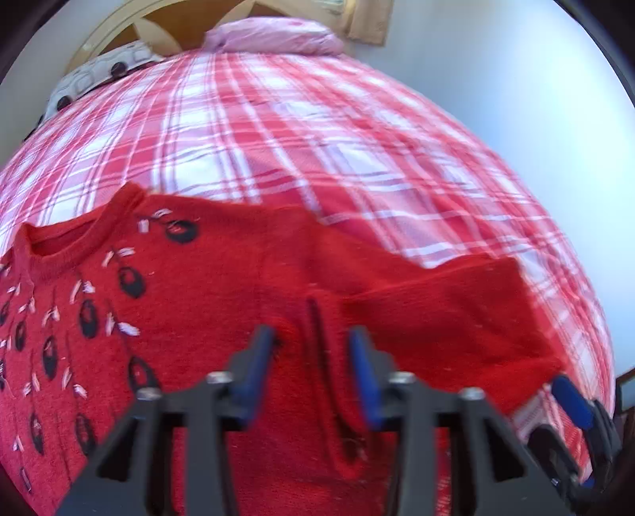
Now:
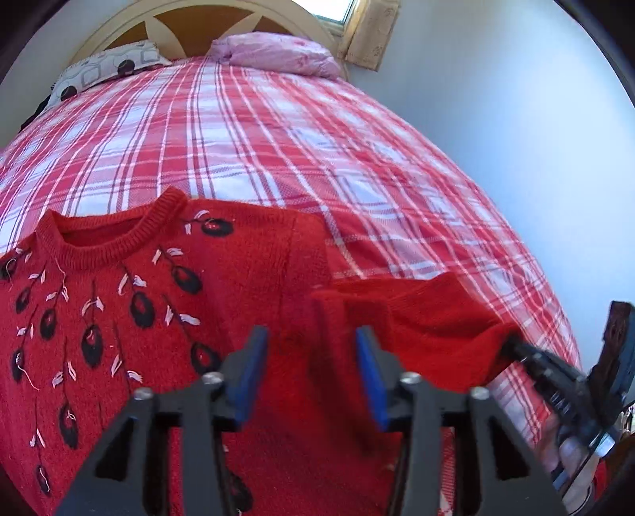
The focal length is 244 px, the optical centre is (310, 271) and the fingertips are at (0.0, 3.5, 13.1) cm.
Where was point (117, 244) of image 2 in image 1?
[73, 249]
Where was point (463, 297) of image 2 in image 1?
[488, 287]
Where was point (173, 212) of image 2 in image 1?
[128, 208]
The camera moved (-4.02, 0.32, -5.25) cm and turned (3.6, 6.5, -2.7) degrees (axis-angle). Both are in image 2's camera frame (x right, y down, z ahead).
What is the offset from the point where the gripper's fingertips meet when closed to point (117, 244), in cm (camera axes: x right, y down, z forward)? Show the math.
Same point in image 1: (73, 249)
Lens distortion: too large to triangulate
Estimated depth ≈ 15.8 cm
Right of the camera ≈ -16.4 cm
Down from the camera ≈ -2.3 cm
From the fingertips = (right, down, depth) − fingertips = (-16.4, -2.3, 15.8) − (0.0, 3.5, 13.1) = (-16.4, -5.8, 2.7) cm
Between the fingers? no
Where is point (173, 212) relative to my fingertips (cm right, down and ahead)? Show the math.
Same point in image 1: (128, 208)
Lens distortion: too large to triangulate
Estimated depth ≈ 19.3 cm
Right of the camera ≈ -12.5 cm
Down from the camera ≈ -5.4 cm
From the fingertips = (right, down, depth) − fingertips = (-12.5, -5.4, 19.3) − (0.0, 3.5, 13.1) = (-12.5, -8.9, 6.2) cm
Between the fingers? no
